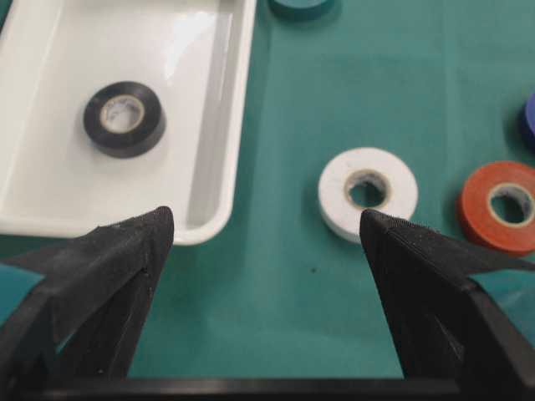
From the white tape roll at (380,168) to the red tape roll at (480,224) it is 87 millimeters.
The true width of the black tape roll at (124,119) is 65 millimeters.
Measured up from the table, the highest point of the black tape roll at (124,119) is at 24 millimeters.
